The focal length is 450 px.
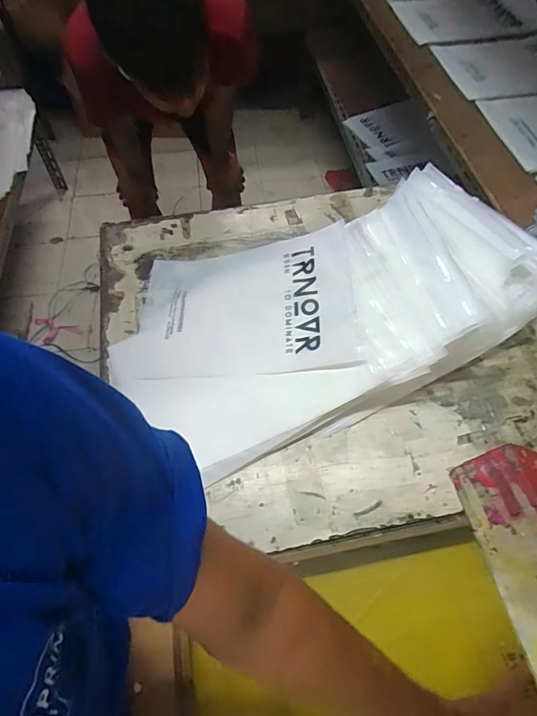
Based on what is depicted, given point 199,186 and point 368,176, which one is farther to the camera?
point 199,186

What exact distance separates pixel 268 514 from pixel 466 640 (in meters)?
0.279

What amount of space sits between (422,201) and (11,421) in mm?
690

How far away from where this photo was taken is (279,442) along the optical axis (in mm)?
619

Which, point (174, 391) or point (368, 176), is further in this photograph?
point (368, 176)

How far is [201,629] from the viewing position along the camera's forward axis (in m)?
0.299

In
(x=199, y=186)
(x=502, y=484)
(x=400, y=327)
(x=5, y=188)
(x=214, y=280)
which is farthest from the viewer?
(x=199, y=186)

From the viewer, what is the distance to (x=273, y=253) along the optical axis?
2.506ft

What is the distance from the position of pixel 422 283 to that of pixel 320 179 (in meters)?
1.615

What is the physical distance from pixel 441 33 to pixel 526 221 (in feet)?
2.610

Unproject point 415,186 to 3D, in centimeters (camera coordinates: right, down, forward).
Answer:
(24.3, -28.4, 74.3)

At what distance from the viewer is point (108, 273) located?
76.9 cm

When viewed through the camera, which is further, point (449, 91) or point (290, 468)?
point (449, 91)

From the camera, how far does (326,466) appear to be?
0.608 metres

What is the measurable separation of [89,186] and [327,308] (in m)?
1.608

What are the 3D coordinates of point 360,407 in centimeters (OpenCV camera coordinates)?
(13.3, 7.2, 65.1)

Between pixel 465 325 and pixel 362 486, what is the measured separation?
26.0 cm

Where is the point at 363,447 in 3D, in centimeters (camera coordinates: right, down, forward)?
(13.1, 12.4, 62.1)

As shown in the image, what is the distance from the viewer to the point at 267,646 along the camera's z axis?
1.055 ft

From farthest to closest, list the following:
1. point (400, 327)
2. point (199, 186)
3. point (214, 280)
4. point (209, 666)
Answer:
point (199, 186) → point (214, 280) → point (400, 327) → point (209, 666)

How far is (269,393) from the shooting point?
64.8 cm

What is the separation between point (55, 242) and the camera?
177.8cm

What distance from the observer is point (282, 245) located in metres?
0.753
